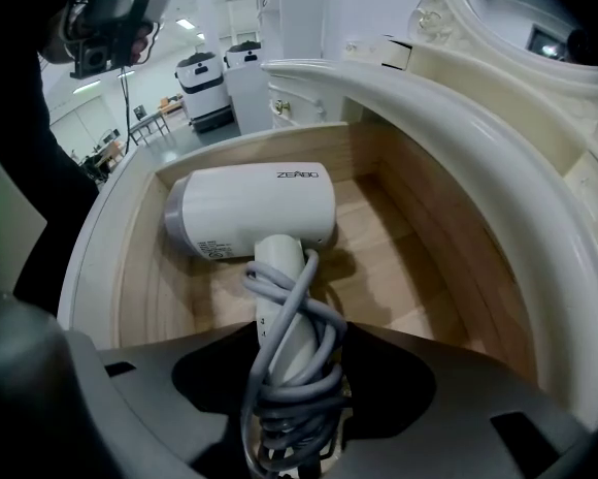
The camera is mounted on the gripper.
Which is at a greater distance from the camera, the hair dryer @ x=252, y=209 or the drawer @ x=432, y=237?
the drawer

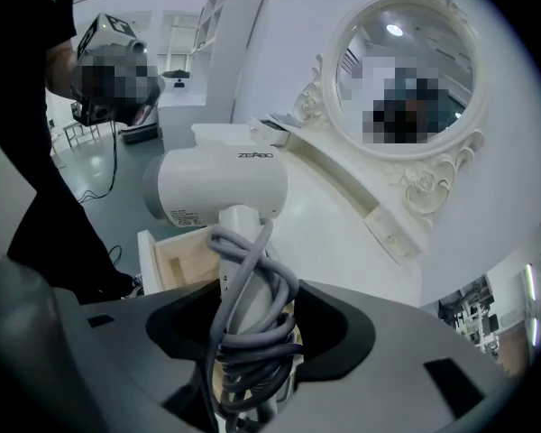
Which is at a greater distance from the camera, the drawer @ x=169, y=257 or the hair dryer @ x=215, y=188?
the drawer

